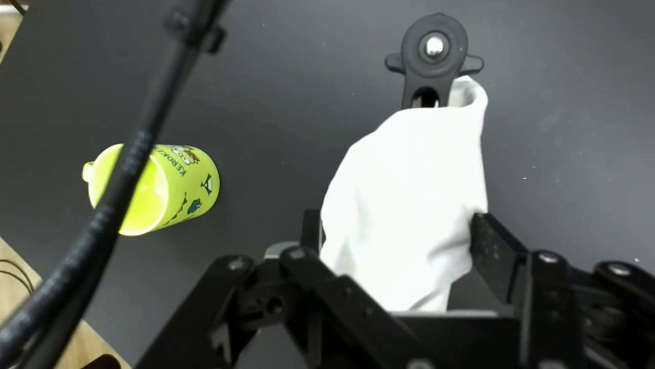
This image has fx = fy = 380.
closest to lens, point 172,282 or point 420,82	Point 420,82
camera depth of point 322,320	0.096 m
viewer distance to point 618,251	0.347 m
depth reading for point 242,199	0.431 m
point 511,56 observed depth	0.350 m
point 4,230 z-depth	0.518 m
